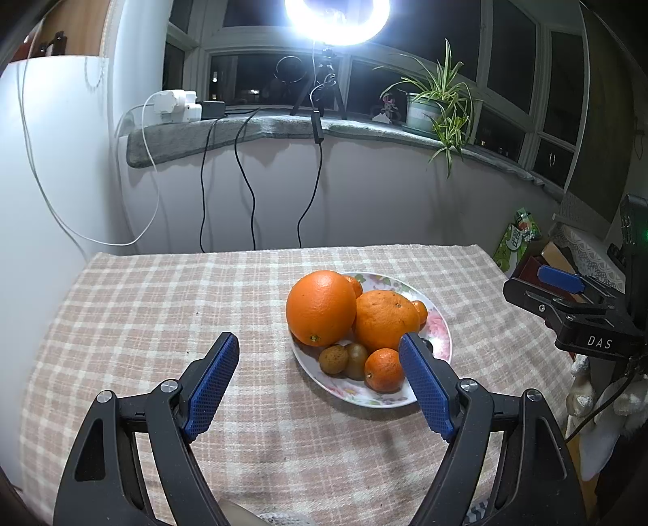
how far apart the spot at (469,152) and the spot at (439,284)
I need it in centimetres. approx. 42.6cm
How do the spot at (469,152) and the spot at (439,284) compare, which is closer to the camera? the spot at (439,284)
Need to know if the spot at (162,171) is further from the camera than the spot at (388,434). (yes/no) yes
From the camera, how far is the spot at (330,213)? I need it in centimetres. approx. 58.2cm
